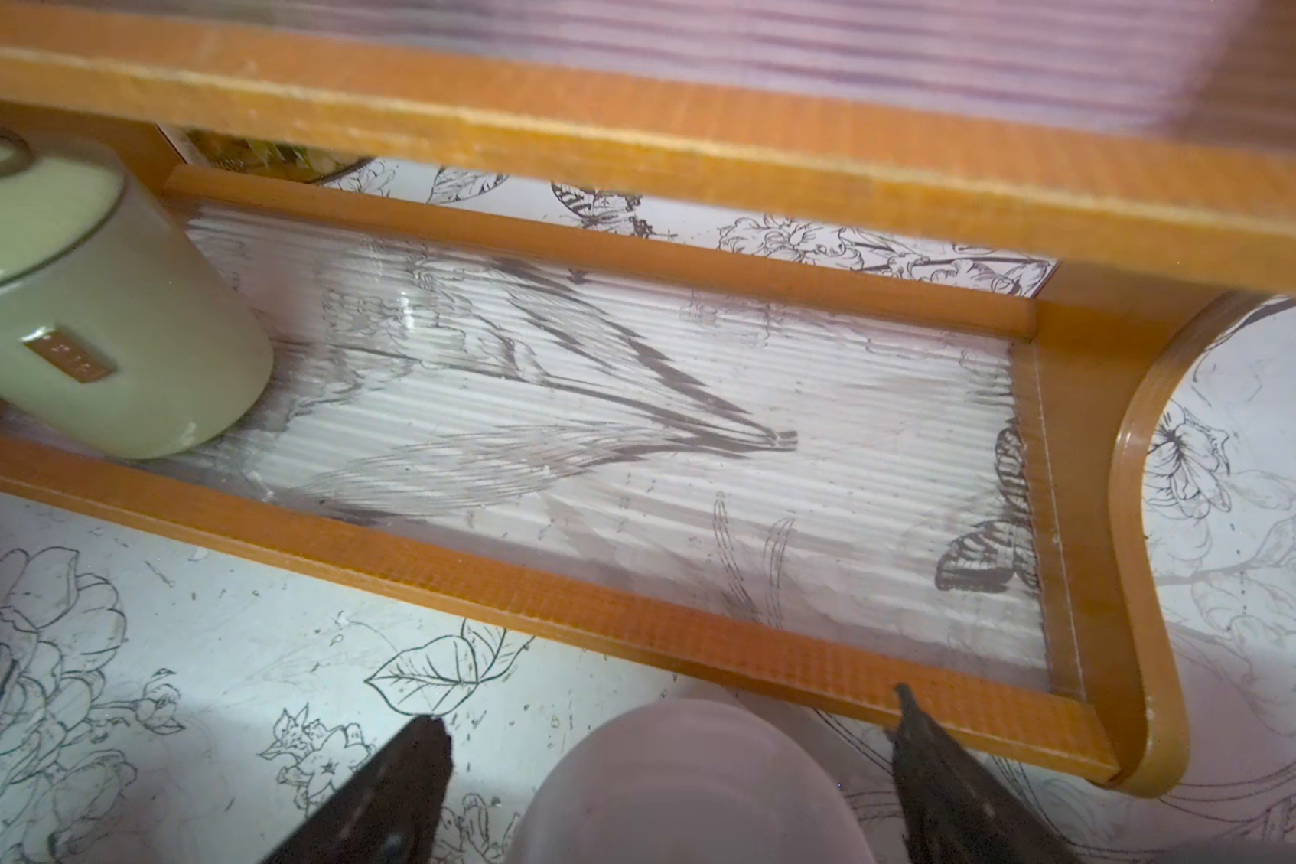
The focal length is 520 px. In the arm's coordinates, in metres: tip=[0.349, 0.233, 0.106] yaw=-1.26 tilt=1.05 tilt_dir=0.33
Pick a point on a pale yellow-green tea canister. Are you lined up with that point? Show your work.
Pale yellow-green tea canister: pixel (99, 327)
Spot straight below the gripper: (674, 777)
Gap right in the picture ≈ -0.189 m
Gap up in the picture ≈ 0.114 m
Picture right, in the arm's axes = (cos(yaw), sin(yaw)) = (cos(-1.26), sin(-1.26)) = (0.306, -0.952)
Picture up, in the arm's axes = (-sin(yaw), cos(yaw)) = (0.952, 0.306)
Move = gap right · picture right + gap up · picture up = -0.189 · (0.306, -0.952) + 0.114 · (0.952, 0.306) = (0.051, 0.215) m
Goal = tip + move = (0.349, 0.233) + (0.051, 0.215) = (0.400, 0.448) m
Distance to move = √(0.051² + 0.215²) = 0.221 m
Lined up (within 0.02 m)? 0.221 ≥ 0.02, so no
